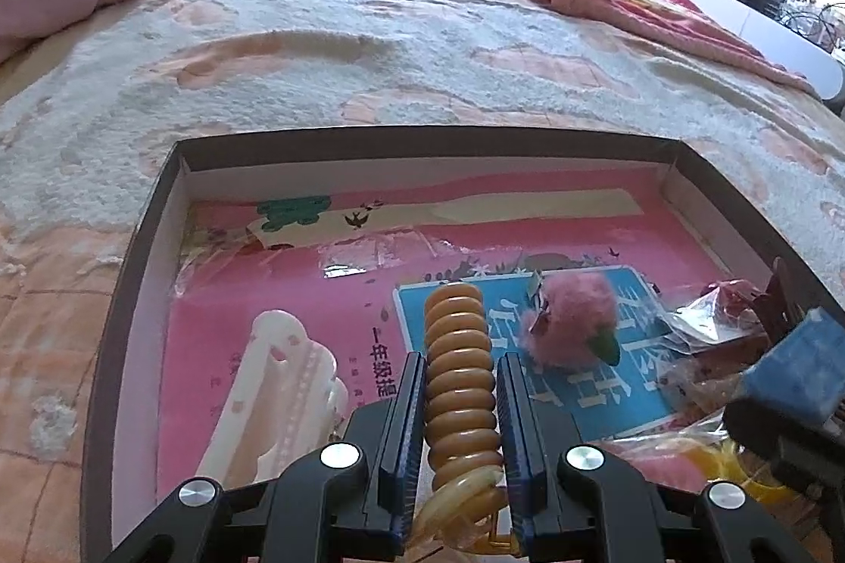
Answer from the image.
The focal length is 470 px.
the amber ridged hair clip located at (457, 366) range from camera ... 113 millimetres.
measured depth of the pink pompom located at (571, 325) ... 152 millimetres.
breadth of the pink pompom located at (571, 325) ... 33 millimetres.
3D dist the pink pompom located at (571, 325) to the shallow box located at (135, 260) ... 153 millimetres.
